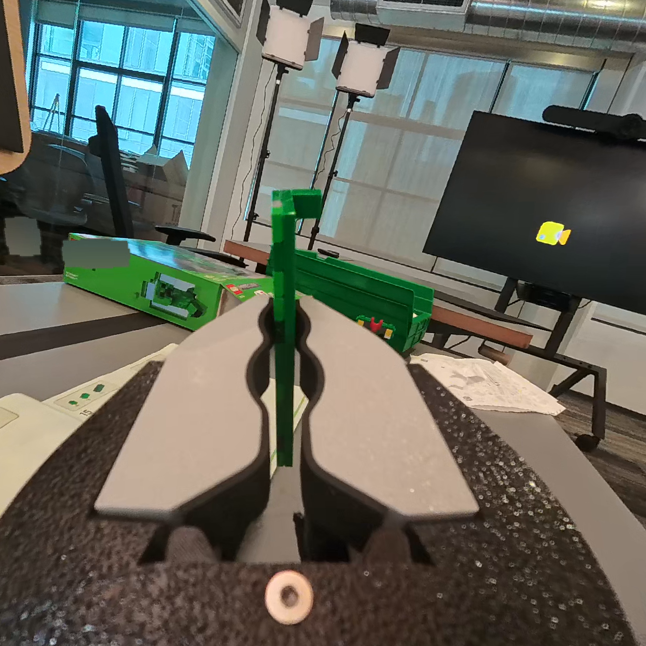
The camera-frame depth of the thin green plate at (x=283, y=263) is 0.11 m.
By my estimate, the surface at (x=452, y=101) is 4.03 m from the camera.
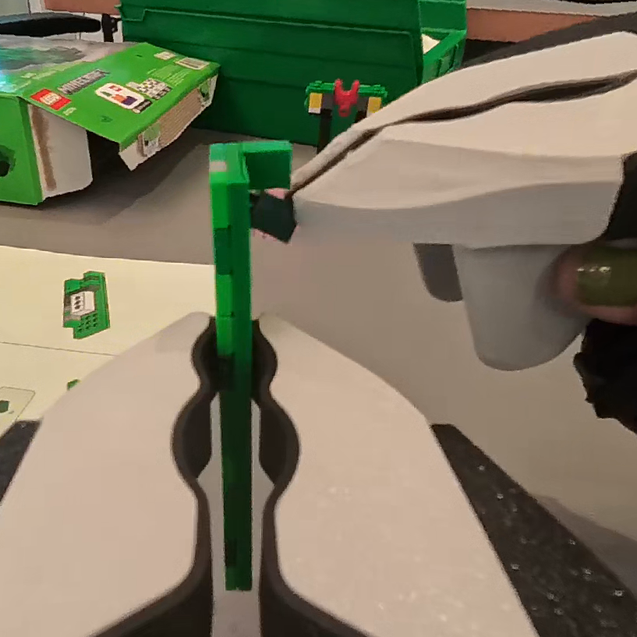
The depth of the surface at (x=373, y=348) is 0.32 m.
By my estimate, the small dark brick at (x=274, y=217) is 0.13 m from the camera.
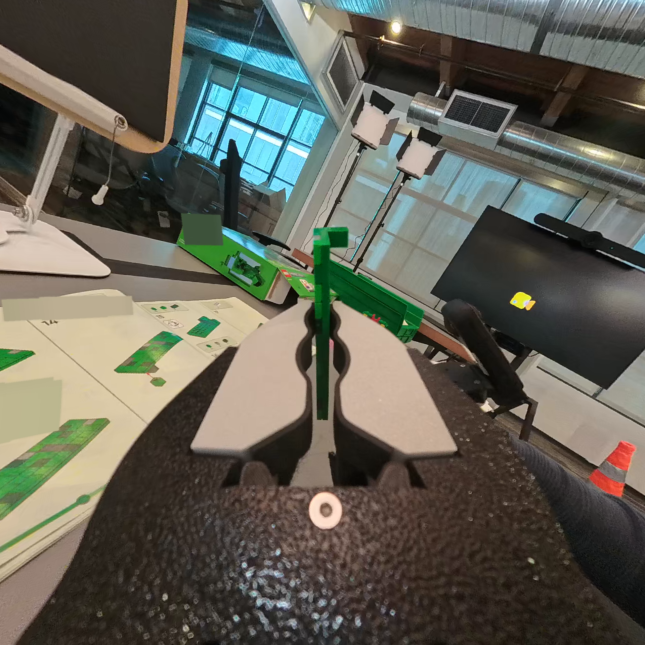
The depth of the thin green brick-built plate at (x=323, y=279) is 0.11 m.
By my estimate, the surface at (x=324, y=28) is 2.94 m from the camera.
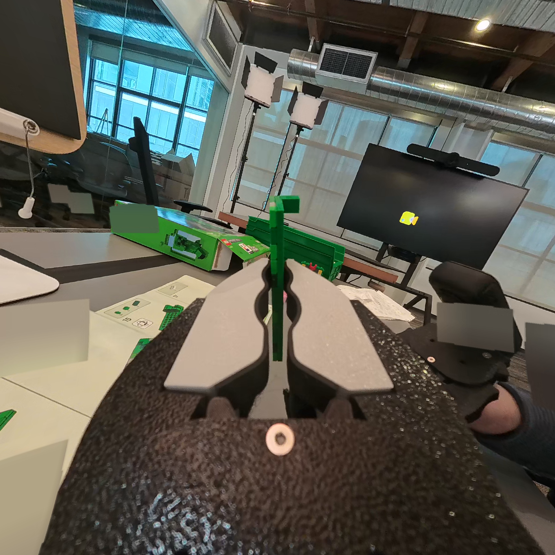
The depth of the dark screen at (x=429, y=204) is 2.60 m.
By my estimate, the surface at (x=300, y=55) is 3.10 m from the camera.
